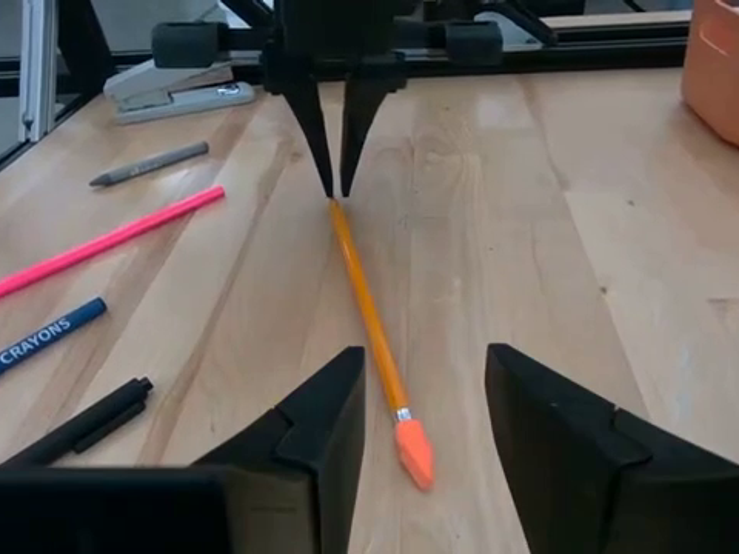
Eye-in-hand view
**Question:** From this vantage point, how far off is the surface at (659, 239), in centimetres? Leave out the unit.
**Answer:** 26.7

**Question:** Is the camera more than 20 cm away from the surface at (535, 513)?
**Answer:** no

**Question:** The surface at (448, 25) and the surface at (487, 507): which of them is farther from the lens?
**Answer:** surface at (448, 25)

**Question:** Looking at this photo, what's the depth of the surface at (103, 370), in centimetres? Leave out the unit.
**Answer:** 22.8

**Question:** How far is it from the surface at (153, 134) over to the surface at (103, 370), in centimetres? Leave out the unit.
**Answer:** 26.2

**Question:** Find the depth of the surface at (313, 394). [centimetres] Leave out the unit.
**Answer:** 7.9

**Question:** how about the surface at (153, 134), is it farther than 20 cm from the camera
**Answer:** yes

